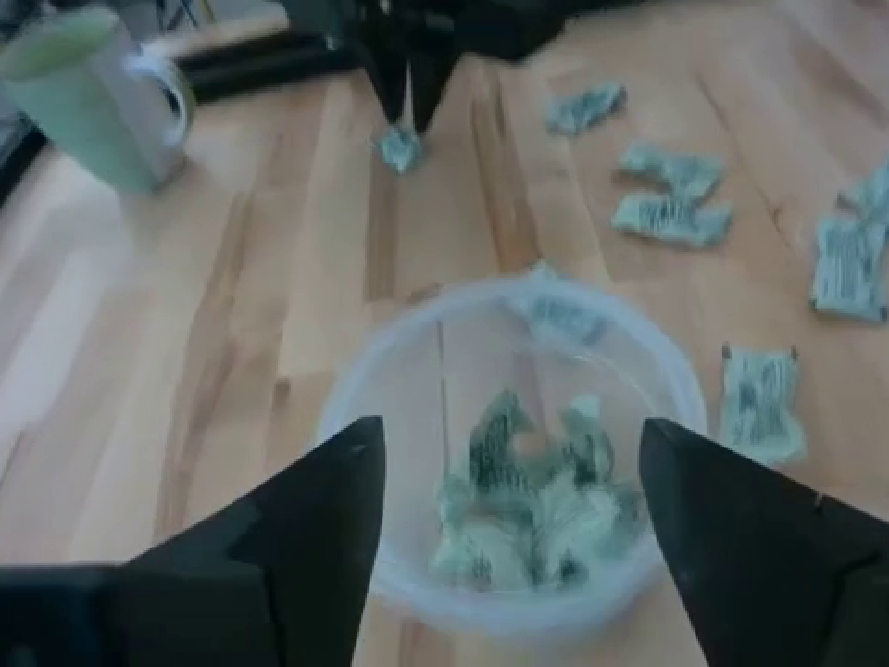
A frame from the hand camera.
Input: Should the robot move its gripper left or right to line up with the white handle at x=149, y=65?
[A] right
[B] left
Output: [B]
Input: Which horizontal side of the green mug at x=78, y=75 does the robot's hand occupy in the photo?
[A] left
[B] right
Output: [B]
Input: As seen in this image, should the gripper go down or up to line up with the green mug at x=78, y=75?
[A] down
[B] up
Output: [B]
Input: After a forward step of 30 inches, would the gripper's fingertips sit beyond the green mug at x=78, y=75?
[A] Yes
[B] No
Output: [A]
